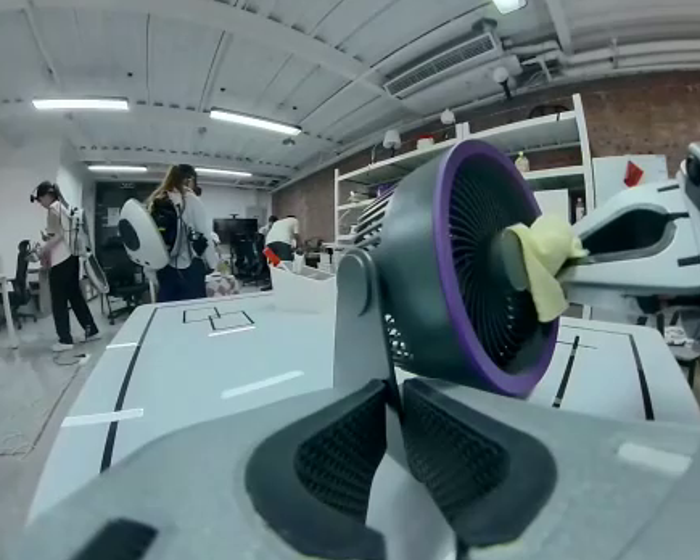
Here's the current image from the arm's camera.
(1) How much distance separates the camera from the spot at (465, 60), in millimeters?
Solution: 1551 mm
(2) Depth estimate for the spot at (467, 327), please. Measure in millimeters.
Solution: 85 mm
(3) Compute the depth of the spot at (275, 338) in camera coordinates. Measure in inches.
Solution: 13.9 in
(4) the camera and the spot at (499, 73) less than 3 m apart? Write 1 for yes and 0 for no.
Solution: 1
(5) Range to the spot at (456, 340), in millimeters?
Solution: 84 mm
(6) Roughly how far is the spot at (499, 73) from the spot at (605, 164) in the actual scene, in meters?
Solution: 1.248 m
